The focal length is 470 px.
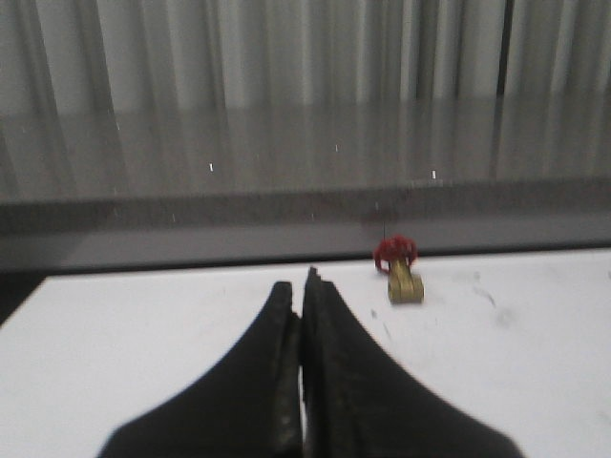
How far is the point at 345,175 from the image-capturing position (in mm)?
611

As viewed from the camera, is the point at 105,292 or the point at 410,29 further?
the point at 410,29

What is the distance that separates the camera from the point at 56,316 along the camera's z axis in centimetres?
49.9

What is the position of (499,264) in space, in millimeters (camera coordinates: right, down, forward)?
(234, 69, 569)

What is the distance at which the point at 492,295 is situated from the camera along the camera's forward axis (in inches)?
19.86

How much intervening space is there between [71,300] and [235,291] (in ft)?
0.603

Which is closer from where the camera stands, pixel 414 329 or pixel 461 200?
pixel 414 329

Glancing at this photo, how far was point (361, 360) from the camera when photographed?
0.271 ft

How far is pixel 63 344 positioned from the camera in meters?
0.451

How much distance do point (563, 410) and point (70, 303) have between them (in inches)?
19.10

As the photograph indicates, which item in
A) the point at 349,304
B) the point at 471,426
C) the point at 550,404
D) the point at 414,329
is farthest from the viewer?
the point at 349,304

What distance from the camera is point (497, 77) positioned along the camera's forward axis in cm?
116.3

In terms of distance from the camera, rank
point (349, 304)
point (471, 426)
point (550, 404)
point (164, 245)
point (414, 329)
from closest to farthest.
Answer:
1. point (471, 426)
2. point (550, 404)
3. point (414, 329)
4. point (349, 304)
5. point (164, 245)

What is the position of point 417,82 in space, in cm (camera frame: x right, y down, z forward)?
(27.9, -31.4, 117.8)

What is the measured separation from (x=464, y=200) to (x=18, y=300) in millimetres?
535

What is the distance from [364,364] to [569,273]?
1.792 ft

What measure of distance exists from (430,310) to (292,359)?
418 millimetres

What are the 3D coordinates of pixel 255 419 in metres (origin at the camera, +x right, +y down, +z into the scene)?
(-0.007, 0.028, 0.063)

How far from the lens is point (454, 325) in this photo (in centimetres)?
45.5

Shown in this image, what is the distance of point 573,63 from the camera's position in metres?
1.165

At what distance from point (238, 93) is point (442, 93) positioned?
0.505m

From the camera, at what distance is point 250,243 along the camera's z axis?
58.8 cm

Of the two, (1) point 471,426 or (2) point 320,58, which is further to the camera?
(2) point 320,58
